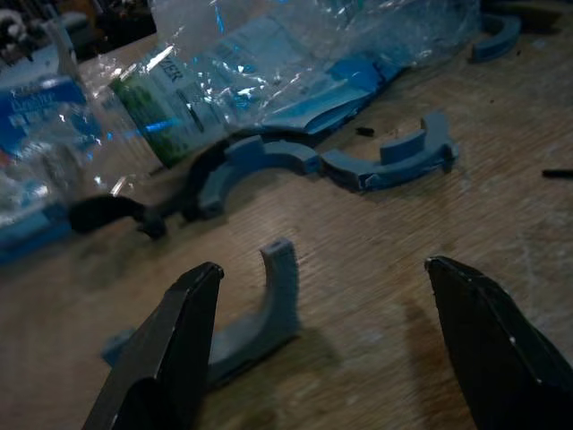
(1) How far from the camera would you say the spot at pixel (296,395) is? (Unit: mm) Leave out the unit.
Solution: 118
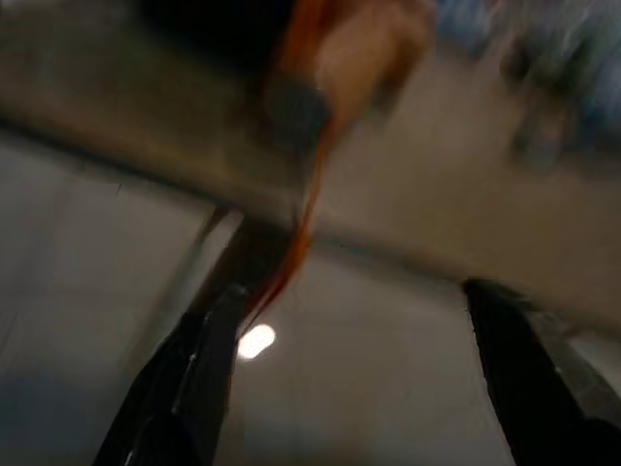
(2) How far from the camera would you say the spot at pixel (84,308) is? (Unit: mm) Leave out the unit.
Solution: 872
